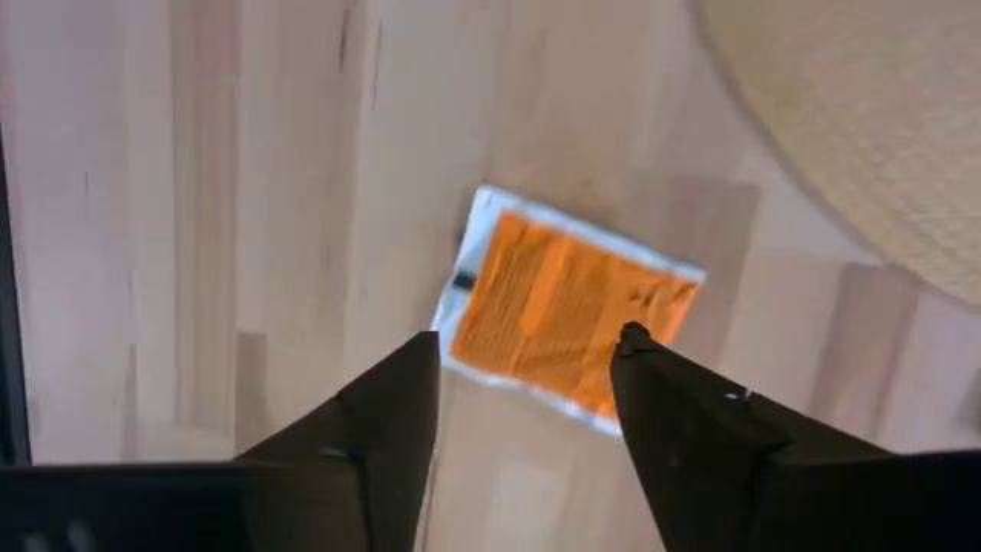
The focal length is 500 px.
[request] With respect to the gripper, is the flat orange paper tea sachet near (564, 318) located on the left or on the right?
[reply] Right.
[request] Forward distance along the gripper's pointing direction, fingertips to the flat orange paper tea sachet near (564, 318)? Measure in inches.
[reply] 2 in.
